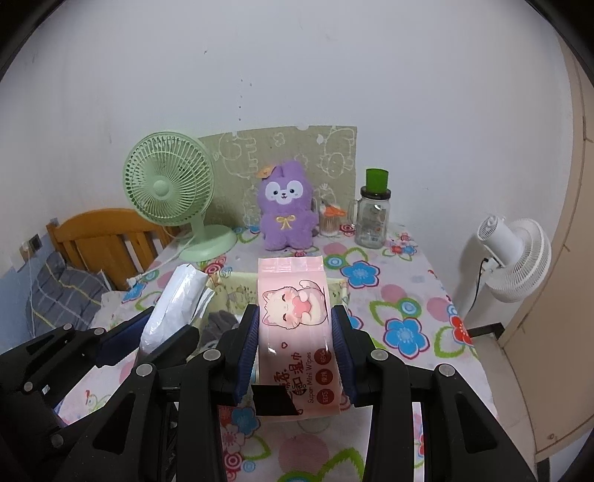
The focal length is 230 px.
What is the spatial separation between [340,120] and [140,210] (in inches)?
20.79

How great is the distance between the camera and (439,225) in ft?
2.075

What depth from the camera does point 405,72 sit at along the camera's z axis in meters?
0.401

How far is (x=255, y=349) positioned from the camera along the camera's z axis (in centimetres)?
10.0

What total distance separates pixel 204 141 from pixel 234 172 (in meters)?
0.129

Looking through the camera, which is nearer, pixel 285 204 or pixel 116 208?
pixel 285 204

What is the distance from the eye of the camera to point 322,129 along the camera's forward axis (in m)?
0.519

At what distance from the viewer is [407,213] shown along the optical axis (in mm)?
623

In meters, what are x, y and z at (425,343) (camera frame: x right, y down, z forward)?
(0.207, 0.143, 0.300)

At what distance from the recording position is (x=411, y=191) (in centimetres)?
58.6

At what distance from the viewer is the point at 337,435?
0.205m

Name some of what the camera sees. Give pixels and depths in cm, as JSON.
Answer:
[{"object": "board", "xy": [334, 148], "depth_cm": 54.4}, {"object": "desk fan", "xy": [171, 185], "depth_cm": 38.7}, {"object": "chair", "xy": [104, 241], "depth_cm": 70.1}, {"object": "jar", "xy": [373, 215], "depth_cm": 49.0}, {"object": "plush toy", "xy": [286, 208], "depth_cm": 52.1}, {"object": "small cup", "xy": [329, 219], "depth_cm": 56.7}]

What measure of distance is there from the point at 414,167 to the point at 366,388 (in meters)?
0.642

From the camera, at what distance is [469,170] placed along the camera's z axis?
521 mm

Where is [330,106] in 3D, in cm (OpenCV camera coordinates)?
(9.0, -37.0, 48.3)

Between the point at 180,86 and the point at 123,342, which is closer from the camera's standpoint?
the point at 123,342

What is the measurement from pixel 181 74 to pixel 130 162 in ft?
1.037

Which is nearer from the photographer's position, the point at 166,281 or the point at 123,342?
the point at 123,342
